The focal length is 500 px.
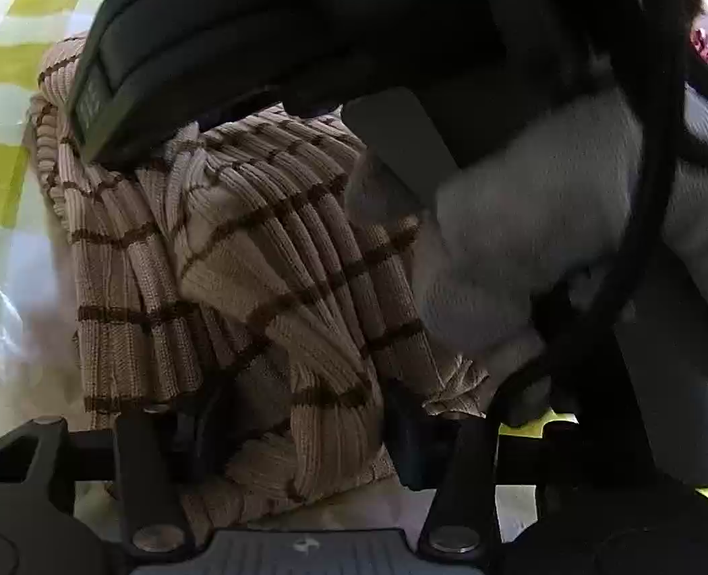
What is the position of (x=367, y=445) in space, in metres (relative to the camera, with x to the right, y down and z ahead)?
(0.004, 0.039, 0.121)

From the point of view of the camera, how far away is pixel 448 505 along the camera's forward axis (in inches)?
2.69

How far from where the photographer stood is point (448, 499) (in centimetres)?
7.0

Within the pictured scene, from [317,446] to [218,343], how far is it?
39 mm

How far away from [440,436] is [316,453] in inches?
1.34

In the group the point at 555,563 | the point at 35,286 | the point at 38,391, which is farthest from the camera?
the point at 35,286

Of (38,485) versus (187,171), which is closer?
(38,485)

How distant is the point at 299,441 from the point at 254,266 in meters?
0.044

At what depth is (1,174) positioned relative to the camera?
0.528ft

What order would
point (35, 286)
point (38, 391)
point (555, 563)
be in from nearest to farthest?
point (555, 563) → point (38, 391) → point (35, 286)

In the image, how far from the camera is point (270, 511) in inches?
4.83

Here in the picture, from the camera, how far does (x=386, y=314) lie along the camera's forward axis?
5.73 inches

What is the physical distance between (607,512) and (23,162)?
0.729 ft

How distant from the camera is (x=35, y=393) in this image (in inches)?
4.61

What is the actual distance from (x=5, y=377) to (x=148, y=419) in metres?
0.060

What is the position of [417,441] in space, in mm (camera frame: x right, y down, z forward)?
(13, 31, 98)

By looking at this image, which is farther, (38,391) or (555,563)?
(38,391)

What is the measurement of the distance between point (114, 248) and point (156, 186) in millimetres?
22

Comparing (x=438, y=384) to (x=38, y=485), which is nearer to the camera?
(x=38, y=485)

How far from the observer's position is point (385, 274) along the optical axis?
14.8 cm

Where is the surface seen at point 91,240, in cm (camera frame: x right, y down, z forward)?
(-7.4, -1.3, 12.9)

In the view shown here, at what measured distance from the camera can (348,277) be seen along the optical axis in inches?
5.68

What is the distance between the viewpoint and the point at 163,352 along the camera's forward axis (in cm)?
12.5
